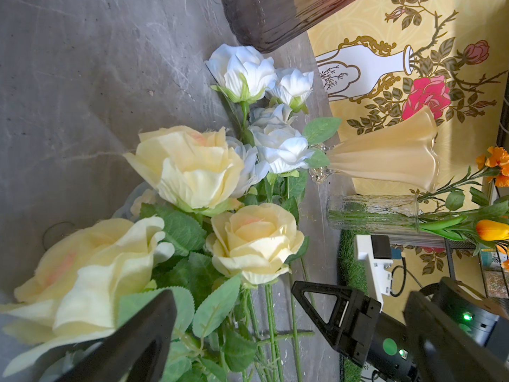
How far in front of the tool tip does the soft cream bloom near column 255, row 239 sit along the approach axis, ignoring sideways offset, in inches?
3.0
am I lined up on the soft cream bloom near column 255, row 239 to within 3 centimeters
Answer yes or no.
no
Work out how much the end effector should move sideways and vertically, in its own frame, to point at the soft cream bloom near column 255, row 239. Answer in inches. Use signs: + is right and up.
[-0.9, -1.4]
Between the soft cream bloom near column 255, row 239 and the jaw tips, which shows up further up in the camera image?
the soft cream bloom near column 255, row 239
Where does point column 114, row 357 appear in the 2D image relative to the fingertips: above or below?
below
